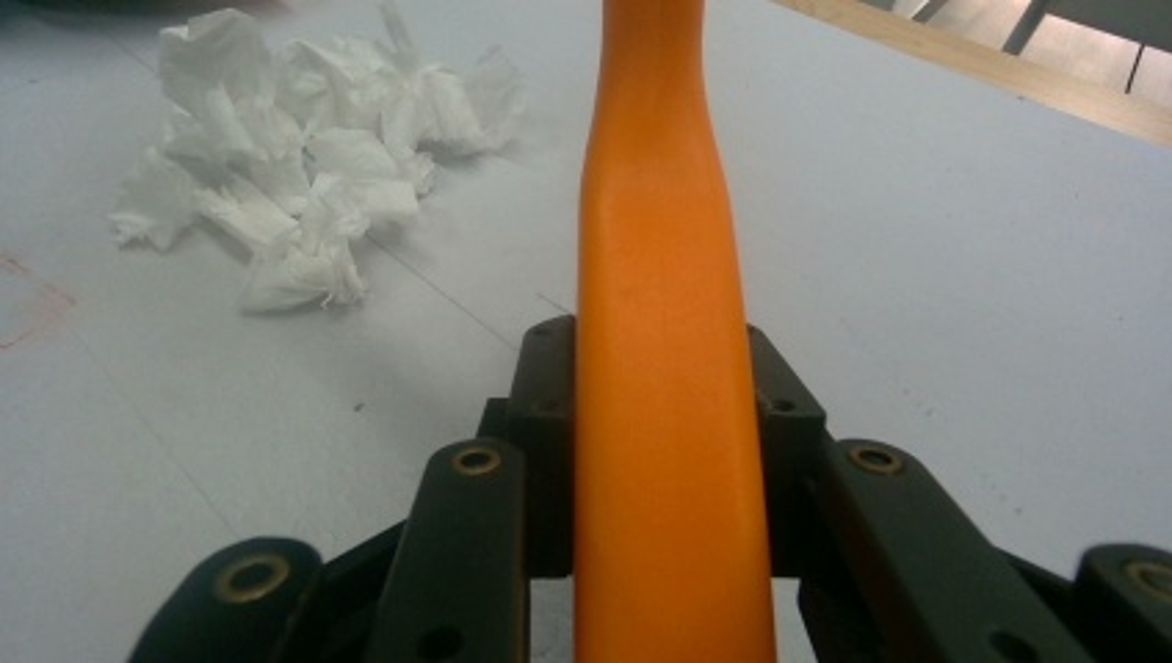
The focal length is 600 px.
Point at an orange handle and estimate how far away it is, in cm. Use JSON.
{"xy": [673, 603], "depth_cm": 6.5}
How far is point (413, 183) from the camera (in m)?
0.24
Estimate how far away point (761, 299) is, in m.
0.22
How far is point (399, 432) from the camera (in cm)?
17.7
